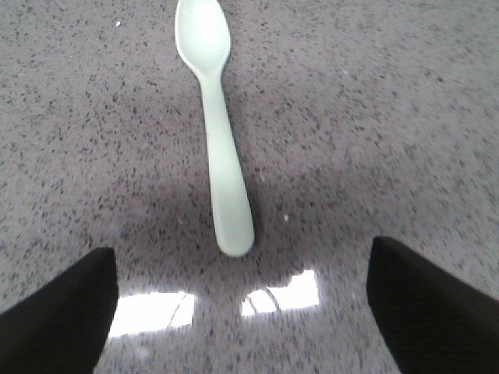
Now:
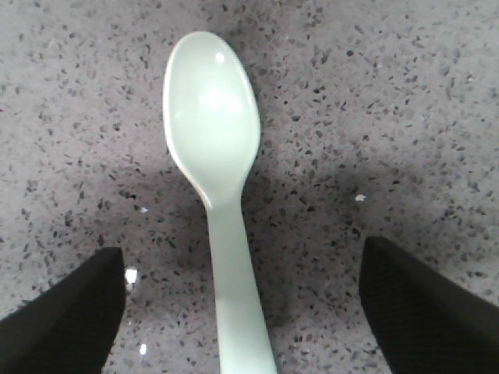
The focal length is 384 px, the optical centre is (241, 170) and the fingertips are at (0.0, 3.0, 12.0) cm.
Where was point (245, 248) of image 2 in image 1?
[224, 107]
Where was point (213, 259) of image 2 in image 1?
[205, 116]
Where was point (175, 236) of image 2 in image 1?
[181, 108]
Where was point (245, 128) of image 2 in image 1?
[222, 38]
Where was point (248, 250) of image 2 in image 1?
[226, 110]
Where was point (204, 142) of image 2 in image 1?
[198, 44]
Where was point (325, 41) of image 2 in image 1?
out of view
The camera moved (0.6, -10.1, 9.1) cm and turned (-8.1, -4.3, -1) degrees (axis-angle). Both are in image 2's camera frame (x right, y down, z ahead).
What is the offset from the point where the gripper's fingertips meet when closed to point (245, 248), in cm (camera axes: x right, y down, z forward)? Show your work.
Same point in image 1: (224, 107)
Lens distortion: small
Corrected for the turn = (224, 107) rotated by (8.1, 4.3, 1) degrees = (254, 50)
Shift in y = 50 - 248 = -198 px
Pixels from centre = 50 - 170 = -120 px
Depth = (focal length * move down - pixels from centre * move ahead) / shift = (384 * (-10.1) - (-120) * 9.1) / (-198) = (-3878.4 - (-1092)) / (-198) = -2786.4 / (-198) = 14.1 cm
Right of the camera = (x - centre x) * depth / focal length = (245 - 241) * 14.1 / 384 = 0.1 cm
Down from the camera = (y - centre y) * depth / focal length = (248 - 170) * 14.1 / 384 = 2.9 cm
Offset = (right, down, depth) - fingertips = (0.1, 2.9, 14.1) - (0.0, 3.0, 12.0) = (0.1, -0.1, 2.1) cm
Would the fingertips close on that exact spot? no
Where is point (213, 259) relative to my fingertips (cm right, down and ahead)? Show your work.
Same point in image 1: (205, 116)
Lens distortion: small
Corrected for the turn = (205, 116) rotated by (8.1, 4.3, 1) degrees = (235, 59)
Shift in y = 59 - 259 = -200 px
Pixels from centre = 59 - 170 = -111 px
Depth = (focal length * move down - pixels from centre * move ahead) / shift = (384 * (-10.1) - (-111) * 9.1) / (-200) = (-3878.4 - (-1010.1)) / (-200) = -2868.3 / (-200) = 14.3 cm
Right of the camera = (x - centre x) * depth / focal length = (213 - 241) * 14.3 / 384 = -1.0 cm
Down from the camera = (y - centre y) * depth / focal length = (259 - 170) * 14.3 / 384 = 3.3 cm
Offset = (right, down, depth) - fingertips = (-1.0, 3.3, 14.3) - (0.0, 3.0, 12.0) = (-1.0, 0.3, 2.3) cm
Would the fingertips close on that exact spot? no
